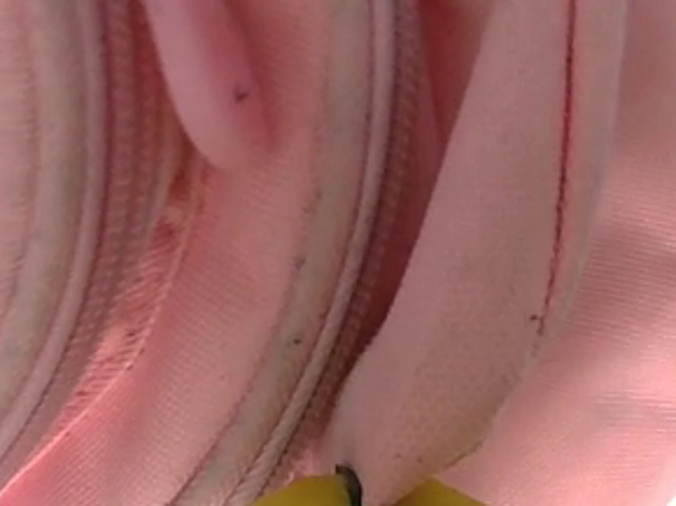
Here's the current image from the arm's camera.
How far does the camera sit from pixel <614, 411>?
0.148 meters
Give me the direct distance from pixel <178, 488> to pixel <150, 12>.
0.072 meters
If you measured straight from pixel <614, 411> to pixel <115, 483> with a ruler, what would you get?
0.081 meters
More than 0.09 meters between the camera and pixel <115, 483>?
Yes
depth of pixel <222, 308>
0.142 meters
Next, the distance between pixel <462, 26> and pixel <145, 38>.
0.048 meters
